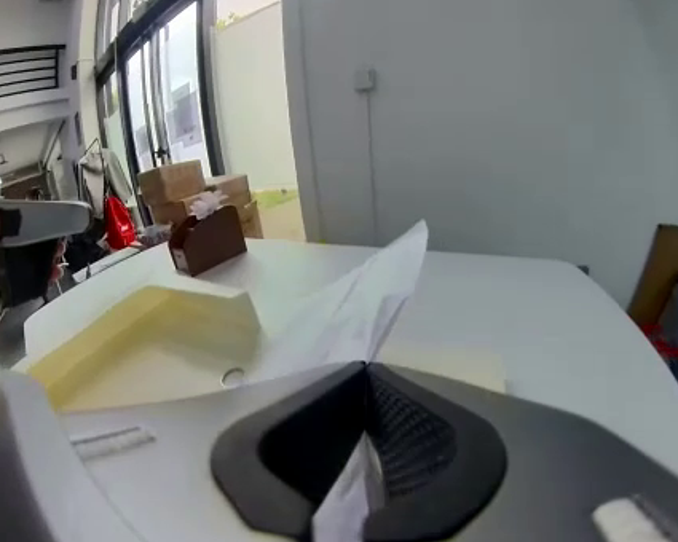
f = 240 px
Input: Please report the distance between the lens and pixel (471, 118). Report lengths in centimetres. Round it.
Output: About 70 centimetres
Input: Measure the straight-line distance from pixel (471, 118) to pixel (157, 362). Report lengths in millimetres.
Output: About 1067 millimetres
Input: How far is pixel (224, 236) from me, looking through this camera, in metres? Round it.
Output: About 0.54 metres
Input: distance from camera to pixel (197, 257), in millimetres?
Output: About 489 millimetres
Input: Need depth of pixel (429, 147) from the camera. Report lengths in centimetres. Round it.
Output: About 81 centimetres
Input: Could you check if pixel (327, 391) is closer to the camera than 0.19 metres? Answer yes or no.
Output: Yes
